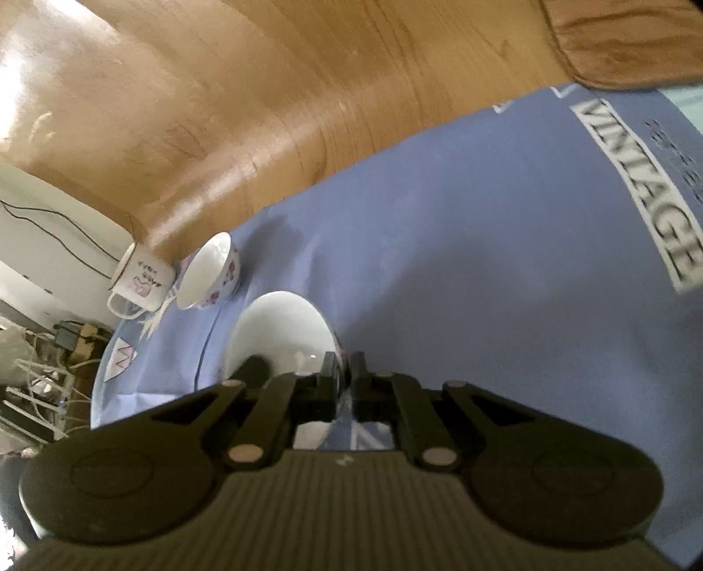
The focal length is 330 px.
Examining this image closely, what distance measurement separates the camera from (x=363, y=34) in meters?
0.238

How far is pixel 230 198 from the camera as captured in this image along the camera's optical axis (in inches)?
16.08

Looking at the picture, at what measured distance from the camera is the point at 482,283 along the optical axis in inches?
6.34

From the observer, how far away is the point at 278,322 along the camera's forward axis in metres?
0.154

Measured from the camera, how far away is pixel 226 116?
1.060ft

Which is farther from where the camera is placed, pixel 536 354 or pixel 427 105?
pixel 427 105

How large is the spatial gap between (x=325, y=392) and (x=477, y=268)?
0.380 ft

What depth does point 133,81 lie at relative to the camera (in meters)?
0.267

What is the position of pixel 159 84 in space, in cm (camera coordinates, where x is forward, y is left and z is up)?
(27.8, 21.6, 23.2)

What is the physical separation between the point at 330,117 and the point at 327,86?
0.036 metres

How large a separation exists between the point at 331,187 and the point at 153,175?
0.297 m

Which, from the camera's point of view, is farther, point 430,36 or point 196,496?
point 430,36

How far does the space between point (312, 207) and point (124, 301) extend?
358mm

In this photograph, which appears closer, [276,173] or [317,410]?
[317,410]

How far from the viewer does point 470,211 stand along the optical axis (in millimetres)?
188

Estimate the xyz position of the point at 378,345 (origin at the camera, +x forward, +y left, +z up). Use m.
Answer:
(0.181, -0.019, -0.035)

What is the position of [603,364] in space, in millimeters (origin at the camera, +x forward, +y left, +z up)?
(102, -110, -34)

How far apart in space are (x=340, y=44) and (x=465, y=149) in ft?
0.533

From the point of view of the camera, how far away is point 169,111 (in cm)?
31.2

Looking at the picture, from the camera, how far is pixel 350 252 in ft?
0.767

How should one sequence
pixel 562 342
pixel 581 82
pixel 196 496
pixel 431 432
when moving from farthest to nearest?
pixel 581 82, pixel 562 342, pixel 431 432, pixel 196 496

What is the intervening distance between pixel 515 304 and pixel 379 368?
0.080m

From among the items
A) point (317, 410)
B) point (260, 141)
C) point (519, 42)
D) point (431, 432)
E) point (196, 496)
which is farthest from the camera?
point (260, 141)
